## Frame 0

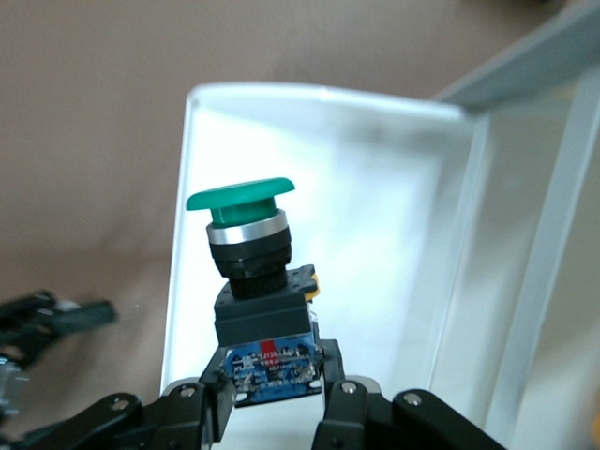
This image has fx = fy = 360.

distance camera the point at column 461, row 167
0.255 metres
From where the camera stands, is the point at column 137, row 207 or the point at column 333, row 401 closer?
the point at column 333, row 401
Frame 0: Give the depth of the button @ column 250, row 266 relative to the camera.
0.121 metres
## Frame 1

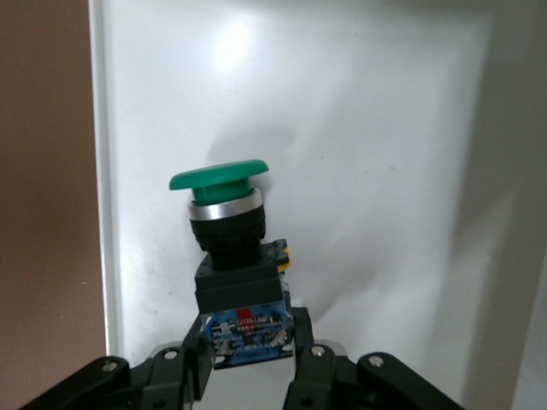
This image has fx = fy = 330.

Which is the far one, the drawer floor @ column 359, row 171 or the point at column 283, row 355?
the drawer floor @ column 359, row 171
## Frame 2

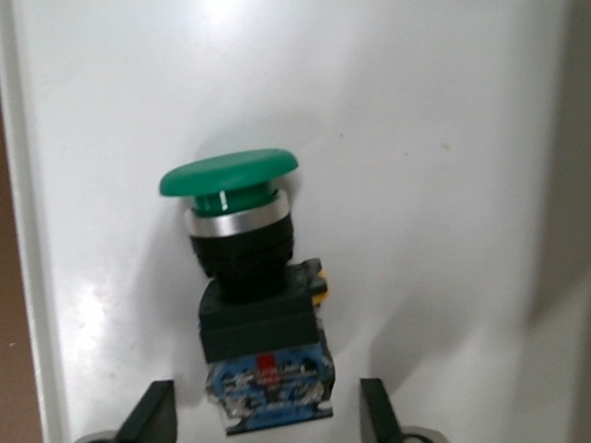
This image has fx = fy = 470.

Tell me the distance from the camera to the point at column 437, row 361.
0.167 metres
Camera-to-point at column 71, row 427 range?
0.164 metres
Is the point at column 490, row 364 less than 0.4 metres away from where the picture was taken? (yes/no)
yes
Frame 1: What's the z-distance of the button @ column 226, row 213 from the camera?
0.119 metres
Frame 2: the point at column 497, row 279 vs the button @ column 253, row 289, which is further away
the point at column 497, row 279
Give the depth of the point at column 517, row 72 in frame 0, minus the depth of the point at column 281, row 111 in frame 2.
0.048 metres
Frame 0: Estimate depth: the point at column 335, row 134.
0.256 metres
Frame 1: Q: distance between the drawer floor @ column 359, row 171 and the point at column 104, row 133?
0.120 metres
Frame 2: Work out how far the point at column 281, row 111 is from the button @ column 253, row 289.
0.057 metres
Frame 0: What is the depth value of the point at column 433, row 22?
0.304 metres
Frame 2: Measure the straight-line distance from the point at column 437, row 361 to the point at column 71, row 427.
0.133 metres
